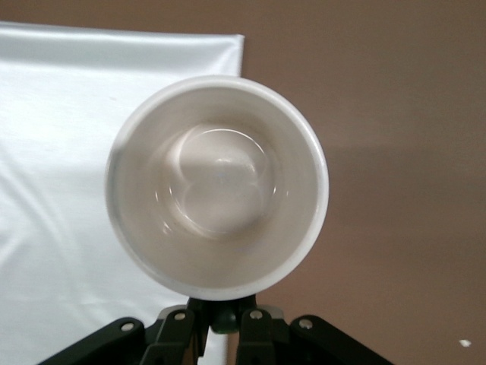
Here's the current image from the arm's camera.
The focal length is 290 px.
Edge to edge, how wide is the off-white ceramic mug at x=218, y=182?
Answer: 3.9 in
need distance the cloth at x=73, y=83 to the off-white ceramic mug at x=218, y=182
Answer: 10.1 in
